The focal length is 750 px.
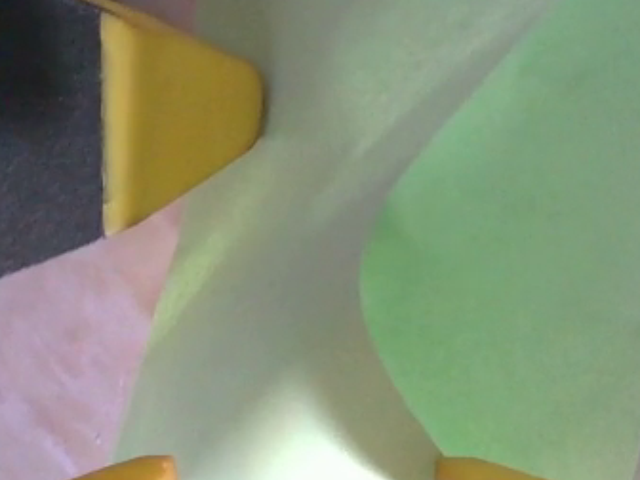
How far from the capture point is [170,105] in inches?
4.76

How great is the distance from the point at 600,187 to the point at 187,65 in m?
0.067

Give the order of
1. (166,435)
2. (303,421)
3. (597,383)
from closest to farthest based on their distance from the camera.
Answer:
(597,383), (303,421), (166,435)

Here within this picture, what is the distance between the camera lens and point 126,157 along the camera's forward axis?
11.6 centimetres

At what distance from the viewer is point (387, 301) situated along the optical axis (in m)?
0.134

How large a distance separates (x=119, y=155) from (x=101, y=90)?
0.010 m

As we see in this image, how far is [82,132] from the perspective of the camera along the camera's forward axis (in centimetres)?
11.3

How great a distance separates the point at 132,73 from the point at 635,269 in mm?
80

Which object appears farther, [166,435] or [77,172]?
[166,435]

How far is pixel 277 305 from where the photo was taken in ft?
0.490

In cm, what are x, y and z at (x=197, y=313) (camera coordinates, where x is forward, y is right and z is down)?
(16.3, -2.7, 1.6)

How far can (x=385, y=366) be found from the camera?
0.447ft

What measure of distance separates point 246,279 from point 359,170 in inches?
1.40

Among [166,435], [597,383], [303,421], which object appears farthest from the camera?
[166,435]

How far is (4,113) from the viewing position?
0.357ft

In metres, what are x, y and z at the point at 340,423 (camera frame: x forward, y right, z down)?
(0.142, 0.004, 0.034)

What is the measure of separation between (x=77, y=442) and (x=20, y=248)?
96 mm

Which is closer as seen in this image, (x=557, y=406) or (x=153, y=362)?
(x=557, y=406)

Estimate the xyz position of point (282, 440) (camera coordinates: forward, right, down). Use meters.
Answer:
(0.151, -0.007, 0.040)

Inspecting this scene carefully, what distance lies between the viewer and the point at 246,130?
0.462 ft

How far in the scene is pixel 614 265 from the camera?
0.363ft

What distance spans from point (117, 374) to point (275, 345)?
0.053 metres

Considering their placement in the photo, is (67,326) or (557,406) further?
(67,326)
